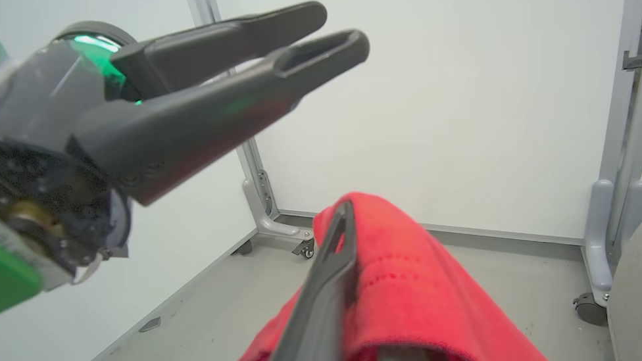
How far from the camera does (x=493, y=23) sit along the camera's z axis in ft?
2.089

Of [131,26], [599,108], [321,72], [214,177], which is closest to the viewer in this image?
[321,72]

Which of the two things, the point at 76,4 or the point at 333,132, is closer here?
the point at 76,4

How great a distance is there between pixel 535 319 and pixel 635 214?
31.2 cm

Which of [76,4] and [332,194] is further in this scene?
[332,194]

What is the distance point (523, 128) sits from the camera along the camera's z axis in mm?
685

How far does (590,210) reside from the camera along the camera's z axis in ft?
2.185

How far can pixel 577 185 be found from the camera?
26.40 inches

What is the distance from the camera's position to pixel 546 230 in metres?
0.745

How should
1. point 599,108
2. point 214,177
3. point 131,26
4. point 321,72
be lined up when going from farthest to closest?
point 214,177
point 131,26
point 599,108
point 321,72

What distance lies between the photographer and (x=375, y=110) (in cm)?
84.4

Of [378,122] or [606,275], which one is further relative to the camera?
[378,122]

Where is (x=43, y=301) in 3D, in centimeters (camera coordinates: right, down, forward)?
(-53.6, 23.4, 64.0)

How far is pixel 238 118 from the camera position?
103 mm

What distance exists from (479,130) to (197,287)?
2.998 ft

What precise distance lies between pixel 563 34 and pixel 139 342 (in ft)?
3.942

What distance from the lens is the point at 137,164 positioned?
95mm

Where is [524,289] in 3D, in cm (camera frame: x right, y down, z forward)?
(47.3, 25.5, 70.4)

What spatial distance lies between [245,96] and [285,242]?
102.5 cm

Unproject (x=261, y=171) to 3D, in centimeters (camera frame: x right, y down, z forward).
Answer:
(-20.5, -2.8, 113.6)

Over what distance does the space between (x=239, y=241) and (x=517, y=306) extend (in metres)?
0.777

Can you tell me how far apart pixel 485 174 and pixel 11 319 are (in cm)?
102.4

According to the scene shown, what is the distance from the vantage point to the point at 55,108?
0.093 meters
